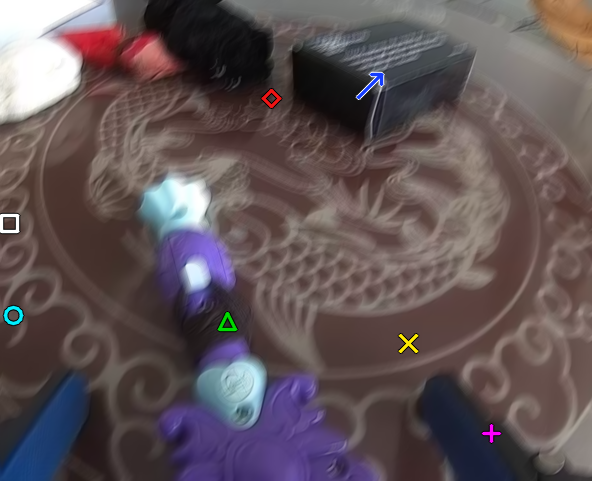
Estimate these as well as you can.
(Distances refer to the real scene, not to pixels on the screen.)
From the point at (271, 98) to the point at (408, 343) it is fifteen centimetres.
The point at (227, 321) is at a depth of ten centimetres.
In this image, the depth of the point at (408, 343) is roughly thirteen centimetres.
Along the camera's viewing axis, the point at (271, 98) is twenty-one centimetres out.
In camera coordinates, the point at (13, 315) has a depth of twelve centimetres.
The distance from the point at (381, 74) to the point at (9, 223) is eighteen centimetres.
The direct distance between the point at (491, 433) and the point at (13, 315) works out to sixteen centimetres.
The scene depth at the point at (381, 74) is seventeen centimetres.
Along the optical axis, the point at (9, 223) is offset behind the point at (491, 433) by seven centimetres.
